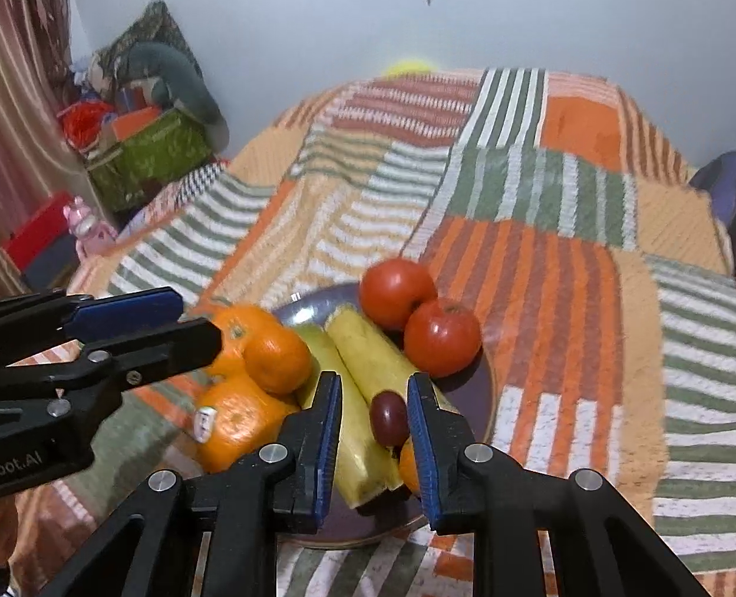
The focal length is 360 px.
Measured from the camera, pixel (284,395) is 18 cm away.
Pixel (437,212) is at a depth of 35 cm.
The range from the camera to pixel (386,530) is 15 cm.
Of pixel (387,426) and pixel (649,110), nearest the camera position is pixel (387,426).
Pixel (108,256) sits 37 cm from the camera.
